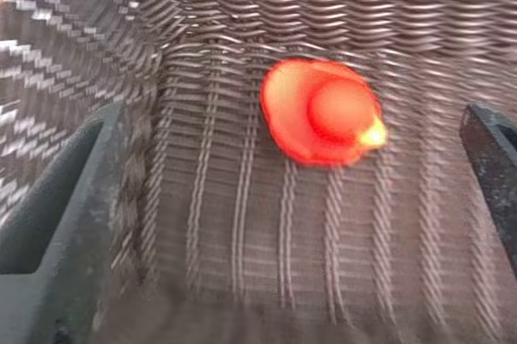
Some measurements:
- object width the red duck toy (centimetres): 4.9
